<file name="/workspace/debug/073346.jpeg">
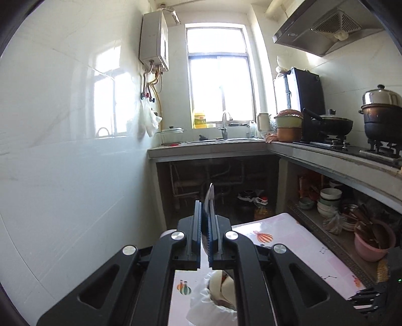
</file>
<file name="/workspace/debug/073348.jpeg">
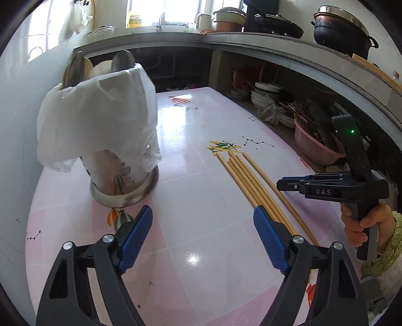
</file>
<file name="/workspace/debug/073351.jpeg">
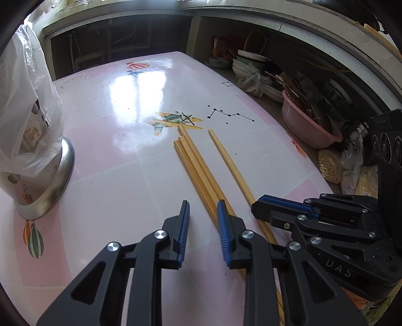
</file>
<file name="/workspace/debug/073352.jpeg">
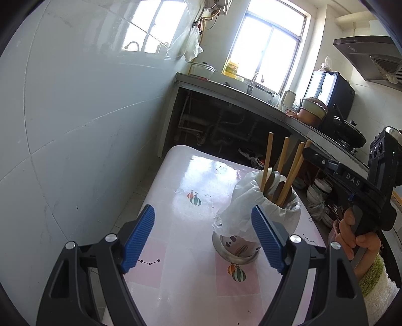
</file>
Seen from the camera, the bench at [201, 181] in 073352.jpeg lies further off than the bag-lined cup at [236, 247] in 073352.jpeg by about 213 mm.
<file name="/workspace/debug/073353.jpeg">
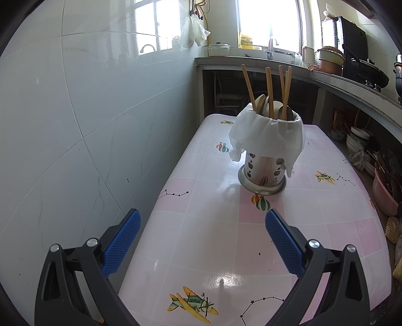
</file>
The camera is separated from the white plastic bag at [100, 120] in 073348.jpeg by 100 mm.
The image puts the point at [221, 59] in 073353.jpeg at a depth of 971 mm.
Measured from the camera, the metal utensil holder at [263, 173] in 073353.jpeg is 293 mm away.
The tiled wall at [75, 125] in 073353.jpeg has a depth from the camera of 283 mm.
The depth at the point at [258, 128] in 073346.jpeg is 1411 mm.
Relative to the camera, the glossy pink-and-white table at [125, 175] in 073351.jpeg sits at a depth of 136 mm.
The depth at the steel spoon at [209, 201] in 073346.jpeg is 113 mm.
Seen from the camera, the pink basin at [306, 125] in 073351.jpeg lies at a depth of 371 mm.
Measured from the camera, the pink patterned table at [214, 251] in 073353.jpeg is 223 mm away.
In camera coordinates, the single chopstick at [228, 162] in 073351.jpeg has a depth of 166 mm.
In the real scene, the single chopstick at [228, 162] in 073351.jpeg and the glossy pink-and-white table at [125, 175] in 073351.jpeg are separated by 107 mm, point to point.
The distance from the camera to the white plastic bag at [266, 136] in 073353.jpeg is 222 mm.
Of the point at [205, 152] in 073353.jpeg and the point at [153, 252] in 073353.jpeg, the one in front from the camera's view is the point at [153, 252] in 073353.jpeg.
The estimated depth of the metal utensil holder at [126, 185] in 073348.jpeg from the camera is 184 mm.
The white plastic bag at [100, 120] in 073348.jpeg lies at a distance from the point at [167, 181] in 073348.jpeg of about 145 mm.
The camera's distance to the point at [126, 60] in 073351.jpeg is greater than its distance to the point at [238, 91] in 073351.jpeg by 50 mm.
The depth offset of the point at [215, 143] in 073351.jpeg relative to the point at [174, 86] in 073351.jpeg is -74 mm.
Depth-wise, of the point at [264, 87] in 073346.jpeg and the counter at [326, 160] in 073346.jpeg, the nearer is the counter at [326, 160] in 073346.jpeg.
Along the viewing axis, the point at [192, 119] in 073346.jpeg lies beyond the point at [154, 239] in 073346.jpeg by 571 mm.
